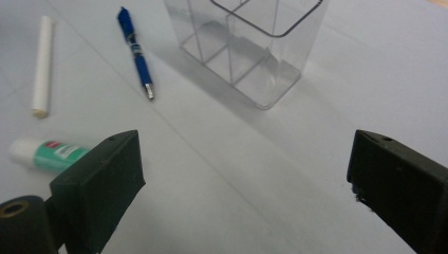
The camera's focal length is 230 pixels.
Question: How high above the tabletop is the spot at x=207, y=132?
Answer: Its height is 0.0 cm.

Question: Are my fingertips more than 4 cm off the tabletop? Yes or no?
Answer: Yes.

